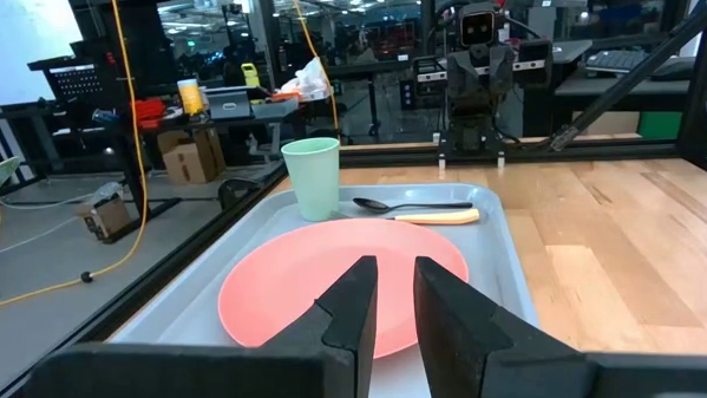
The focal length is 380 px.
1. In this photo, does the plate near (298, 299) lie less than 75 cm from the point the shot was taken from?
yes
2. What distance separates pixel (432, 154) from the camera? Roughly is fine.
77 cm
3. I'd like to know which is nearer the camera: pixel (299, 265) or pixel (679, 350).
pixel (679, 350)
